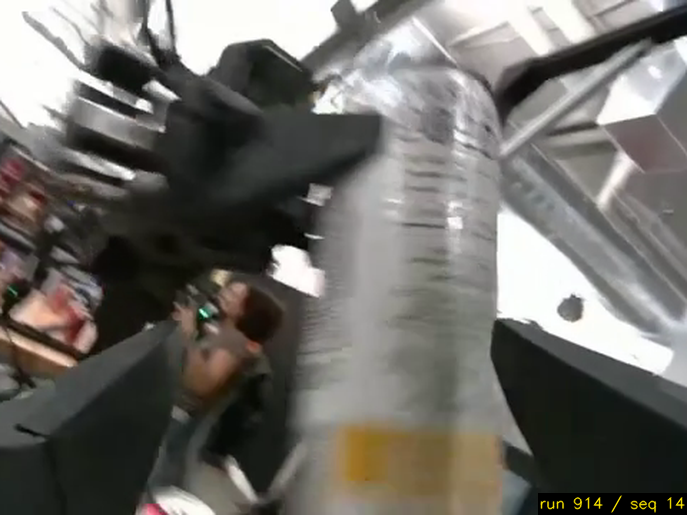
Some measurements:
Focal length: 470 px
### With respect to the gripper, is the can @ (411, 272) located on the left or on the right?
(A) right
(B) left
A

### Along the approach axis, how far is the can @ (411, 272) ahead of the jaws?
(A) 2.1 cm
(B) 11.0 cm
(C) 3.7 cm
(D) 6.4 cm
A

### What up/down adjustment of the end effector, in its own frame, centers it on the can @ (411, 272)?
0.9 cm up

